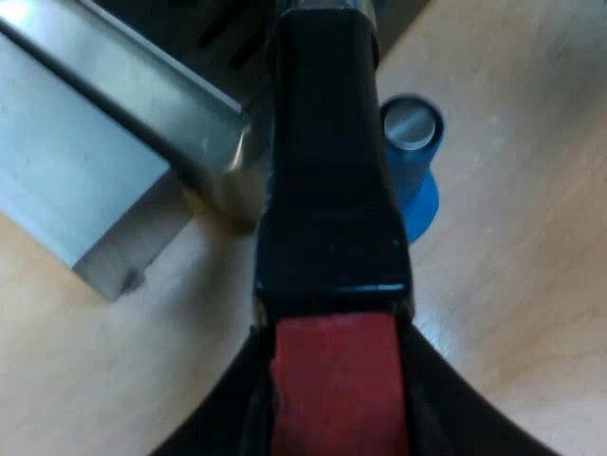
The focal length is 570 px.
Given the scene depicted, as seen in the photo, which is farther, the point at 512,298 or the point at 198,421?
the point at 512,298

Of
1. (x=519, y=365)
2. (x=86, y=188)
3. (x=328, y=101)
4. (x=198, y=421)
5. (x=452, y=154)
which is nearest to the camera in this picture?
(x=198, y=421)

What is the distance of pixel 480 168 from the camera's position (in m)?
0.27

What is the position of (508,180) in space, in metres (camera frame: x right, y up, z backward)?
(0.093, 0.029, -0.272)

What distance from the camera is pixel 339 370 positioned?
89mm

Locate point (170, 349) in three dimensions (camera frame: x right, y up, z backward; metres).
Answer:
(-0.059, -0.045, -0.241)

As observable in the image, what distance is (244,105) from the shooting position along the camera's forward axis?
0.706ft

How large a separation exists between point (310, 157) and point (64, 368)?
179 mm

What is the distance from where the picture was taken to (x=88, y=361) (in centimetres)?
23.9

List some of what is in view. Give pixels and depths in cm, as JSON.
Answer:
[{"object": "espresso machine", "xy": [86, 161], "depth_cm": 21.2}, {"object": "worktop", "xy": [512, 284], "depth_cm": 25.6}, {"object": "blue tamper", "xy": [410, 161], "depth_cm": 20.1}]

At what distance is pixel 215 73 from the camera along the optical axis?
0.718 ft

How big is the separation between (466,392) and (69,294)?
0.668 ft

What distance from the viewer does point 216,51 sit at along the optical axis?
0.22 m

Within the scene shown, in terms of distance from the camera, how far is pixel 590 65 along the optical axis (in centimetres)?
29.5

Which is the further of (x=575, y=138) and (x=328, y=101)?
(x=575, y=138)

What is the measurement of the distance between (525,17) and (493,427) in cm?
28.1

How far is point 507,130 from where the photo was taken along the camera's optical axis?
0.922 feet

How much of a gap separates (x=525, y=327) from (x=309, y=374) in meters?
0.19
